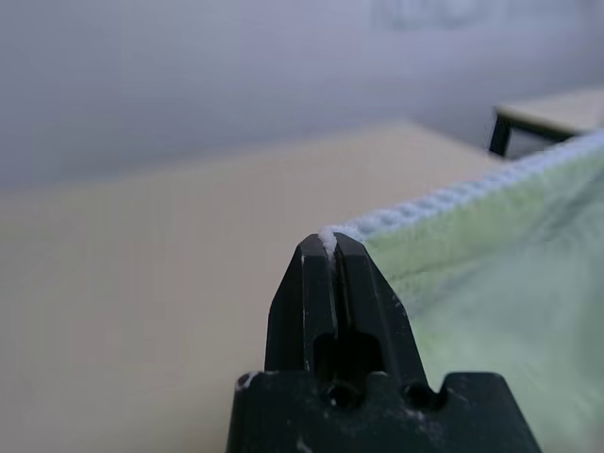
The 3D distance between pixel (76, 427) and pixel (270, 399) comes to 42.8 cm.
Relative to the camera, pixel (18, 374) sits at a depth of 44.1 cm.
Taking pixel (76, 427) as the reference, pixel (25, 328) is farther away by 12.3 cm.
